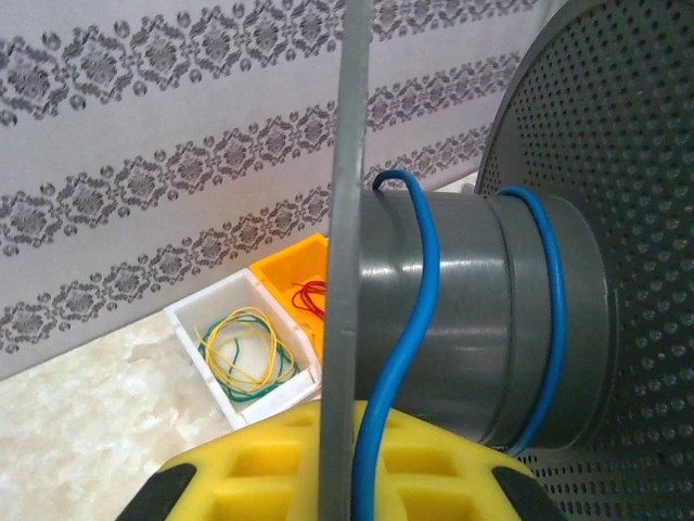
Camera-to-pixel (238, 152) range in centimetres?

approximately 54.9 cm

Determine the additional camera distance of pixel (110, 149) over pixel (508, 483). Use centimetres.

approximately 39.4 cm

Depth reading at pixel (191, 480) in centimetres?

approximately 6.0 cm

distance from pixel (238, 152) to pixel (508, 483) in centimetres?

approximately 54.2 cm

